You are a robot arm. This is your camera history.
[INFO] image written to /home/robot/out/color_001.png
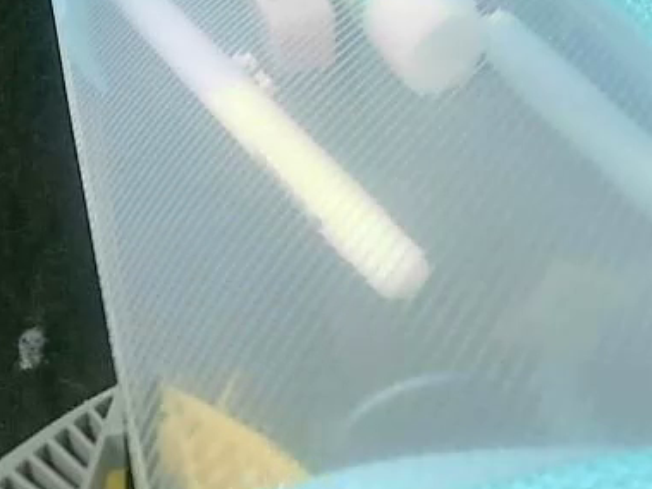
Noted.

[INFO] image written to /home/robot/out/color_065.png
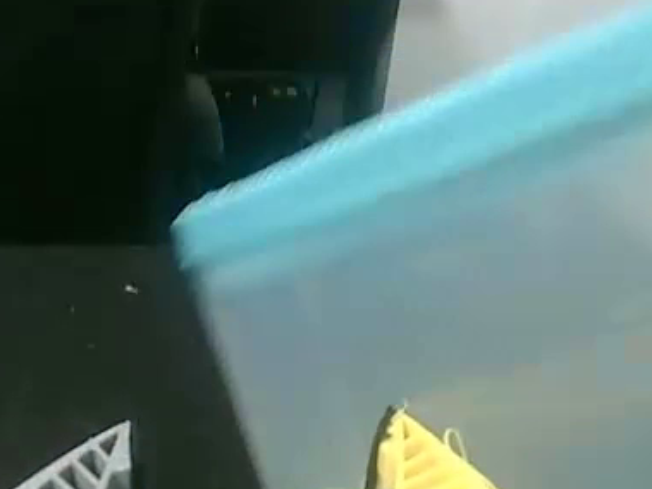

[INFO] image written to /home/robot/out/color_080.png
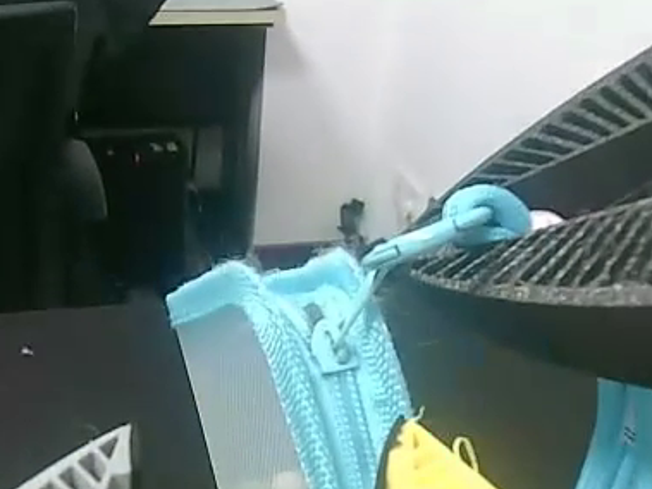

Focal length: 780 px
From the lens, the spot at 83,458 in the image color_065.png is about 10.8 cm away.
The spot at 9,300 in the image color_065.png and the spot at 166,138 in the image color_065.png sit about 26.2 cm from each other.
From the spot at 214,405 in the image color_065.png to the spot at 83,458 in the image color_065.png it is 29.3 cm.
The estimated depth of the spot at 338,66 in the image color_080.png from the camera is 155.2 cm.
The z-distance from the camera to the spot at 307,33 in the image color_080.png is 151.9 cm.
